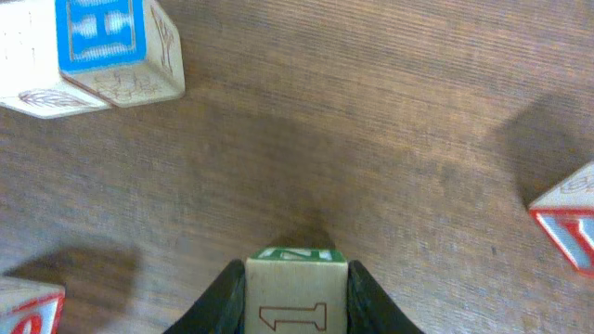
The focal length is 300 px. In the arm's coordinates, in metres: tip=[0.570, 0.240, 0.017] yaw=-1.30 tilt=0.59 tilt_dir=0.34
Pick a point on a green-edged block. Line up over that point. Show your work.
Green-edged block: at (295, 309)
Spot straight below the gripper: (293, 276)
Error right in the picture ≈ 0.001 m
Error up in the picture ≈ -0.007 m
Picture right, in the arm's axes = (cos(yaw), sin(yaw)) = (cos(-1.30), sin(-1.30)) = (0.267, -0.964)
Picture up, in the arm's axes = (-sin(yaw), cos(yaw)) = (0.964, 0.267)
Move = error right × picture right + error up × picture up = 0.001 × (0.267, -0.964) + (-0.007) × (0.964, 0.267) = (-0.006, -0.003) m
Goal = tip + move = (0.570, 0.240) + (-0.006, -0.003) = (0.564, 0.237) m
Length of the move = √((-0.006)² + (-0.003)²) = 0.007 m
Lined up already (within 0.02 m)? 0.007 < 0.02, so yes
